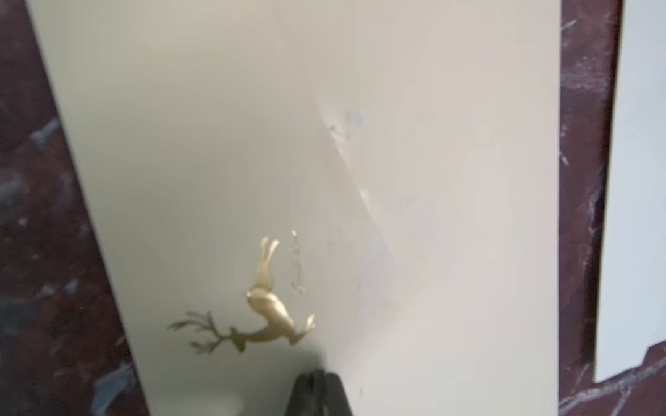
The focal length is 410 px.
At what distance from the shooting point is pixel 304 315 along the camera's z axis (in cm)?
9.6

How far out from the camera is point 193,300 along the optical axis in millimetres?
86

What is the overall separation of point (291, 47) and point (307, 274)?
0.04 meters

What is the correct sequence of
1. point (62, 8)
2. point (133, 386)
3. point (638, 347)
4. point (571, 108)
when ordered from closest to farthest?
point (62, 8) < point (133, 386) < point (571, 108) < point (638, 347)

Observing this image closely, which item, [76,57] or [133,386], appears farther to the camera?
[133,386]

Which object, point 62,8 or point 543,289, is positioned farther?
point 543,289

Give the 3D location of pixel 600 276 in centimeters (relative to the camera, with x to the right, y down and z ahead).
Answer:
(8.0, 1.8, 13.1)

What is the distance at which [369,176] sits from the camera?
0.09 m

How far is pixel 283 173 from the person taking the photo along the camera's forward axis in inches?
3.32

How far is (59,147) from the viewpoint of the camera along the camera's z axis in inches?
2.71

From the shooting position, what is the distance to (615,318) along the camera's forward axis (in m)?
0.14

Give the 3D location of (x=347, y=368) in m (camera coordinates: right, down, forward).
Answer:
(0.003, 0.035, 0.105)

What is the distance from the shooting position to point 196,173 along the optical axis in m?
0.08

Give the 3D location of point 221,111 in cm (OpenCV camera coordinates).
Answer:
(-2.1, -1.7, 7.6)

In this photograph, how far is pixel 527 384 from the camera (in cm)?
13.2

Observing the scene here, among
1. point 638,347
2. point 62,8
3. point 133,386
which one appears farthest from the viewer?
point 638,347

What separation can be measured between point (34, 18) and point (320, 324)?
0.257 ft

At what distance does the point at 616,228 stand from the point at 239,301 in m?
0.11

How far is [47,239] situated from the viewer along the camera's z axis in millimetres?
73

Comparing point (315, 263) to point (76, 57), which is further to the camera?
point (315, 263)

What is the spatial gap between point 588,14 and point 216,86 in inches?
3.71

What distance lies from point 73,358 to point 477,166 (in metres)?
0.09

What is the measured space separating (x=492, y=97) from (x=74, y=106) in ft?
0.29
